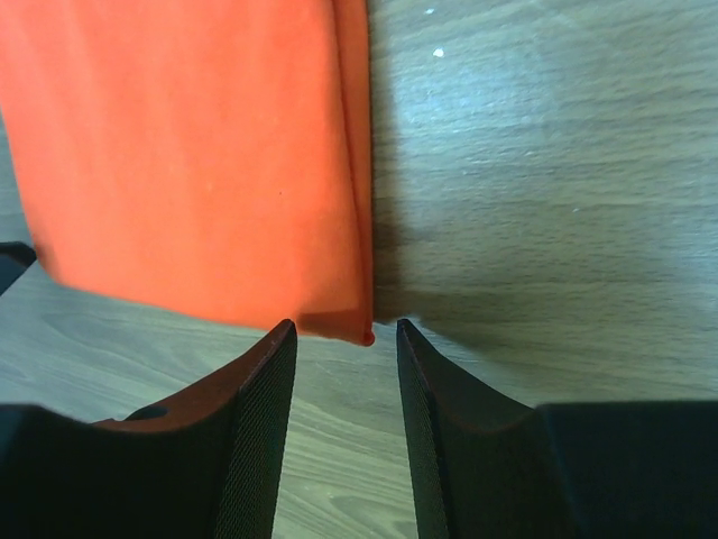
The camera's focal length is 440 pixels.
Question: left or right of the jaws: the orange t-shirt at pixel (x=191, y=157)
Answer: Left

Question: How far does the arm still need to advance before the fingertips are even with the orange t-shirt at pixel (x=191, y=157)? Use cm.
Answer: About 6.1 cm

